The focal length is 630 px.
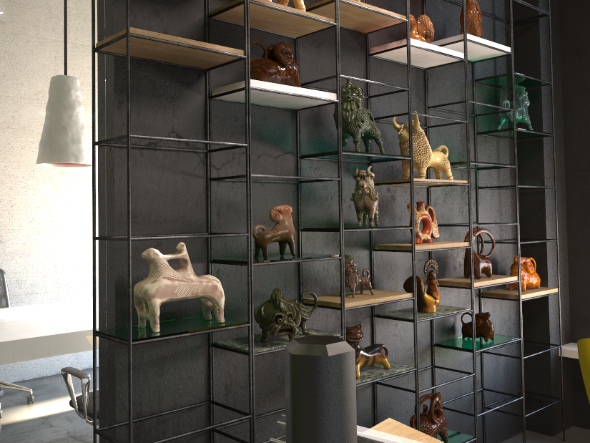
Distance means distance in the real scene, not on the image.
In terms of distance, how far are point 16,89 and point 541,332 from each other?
3.48 m

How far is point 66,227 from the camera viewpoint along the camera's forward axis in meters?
2.26

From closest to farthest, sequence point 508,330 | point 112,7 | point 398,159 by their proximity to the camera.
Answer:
point 112,7, point 398,159, point 508,330

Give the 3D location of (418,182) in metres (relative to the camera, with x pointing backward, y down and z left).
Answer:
(-3.08, -0.19, -0.60)

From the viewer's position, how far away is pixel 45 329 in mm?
2213

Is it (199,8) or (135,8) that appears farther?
(199,8)

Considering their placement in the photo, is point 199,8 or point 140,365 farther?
point 199,8

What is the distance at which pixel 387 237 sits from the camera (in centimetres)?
334

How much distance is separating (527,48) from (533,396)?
2.32 meters

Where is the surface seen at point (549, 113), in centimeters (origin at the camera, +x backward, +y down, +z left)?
(-419, -72, -171)

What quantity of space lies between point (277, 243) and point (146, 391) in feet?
2.75

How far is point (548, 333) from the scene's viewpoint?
4.14 m

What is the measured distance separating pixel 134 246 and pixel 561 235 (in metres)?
3.06

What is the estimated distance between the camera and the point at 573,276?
4311 mm

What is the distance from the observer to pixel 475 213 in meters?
3.90

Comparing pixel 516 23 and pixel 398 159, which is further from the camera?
pixel 516 23

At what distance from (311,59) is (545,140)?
1975 mm

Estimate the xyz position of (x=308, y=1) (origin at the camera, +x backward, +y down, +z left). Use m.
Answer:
(-2.97, -1.05, -0.06)

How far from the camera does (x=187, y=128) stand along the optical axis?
8.27 feet

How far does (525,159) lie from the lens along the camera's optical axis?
13.9 feet

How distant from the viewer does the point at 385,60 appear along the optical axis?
334 cm

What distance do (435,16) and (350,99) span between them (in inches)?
46.8

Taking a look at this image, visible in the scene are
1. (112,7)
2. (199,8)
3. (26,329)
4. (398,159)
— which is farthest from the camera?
(398,159)
